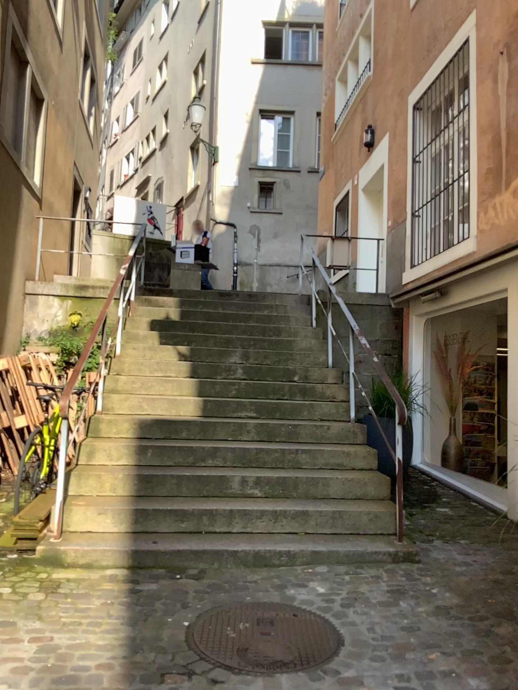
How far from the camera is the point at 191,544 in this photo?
11.9ft

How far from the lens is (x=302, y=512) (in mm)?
4031

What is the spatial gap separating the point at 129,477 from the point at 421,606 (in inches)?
87.0

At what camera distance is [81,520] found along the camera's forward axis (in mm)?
3766

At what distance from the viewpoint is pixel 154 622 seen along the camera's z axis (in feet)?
9.00

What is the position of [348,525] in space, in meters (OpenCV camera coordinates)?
(0.60, 1.25, 3.93)

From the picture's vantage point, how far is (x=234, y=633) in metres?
2.67

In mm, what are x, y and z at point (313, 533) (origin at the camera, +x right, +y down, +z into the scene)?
(358, 1292, 3877)

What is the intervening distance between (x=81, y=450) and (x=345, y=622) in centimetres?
255

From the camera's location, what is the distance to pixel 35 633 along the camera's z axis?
102 inches

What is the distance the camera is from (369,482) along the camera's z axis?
14.3ft

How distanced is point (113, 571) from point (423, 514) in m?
2.55

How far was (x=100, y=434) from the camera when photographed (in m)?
4.77

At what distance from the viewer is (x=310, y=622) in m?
2.79

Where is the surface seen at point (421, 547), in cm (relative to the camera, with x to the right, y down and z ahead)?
(109, 138, 388)
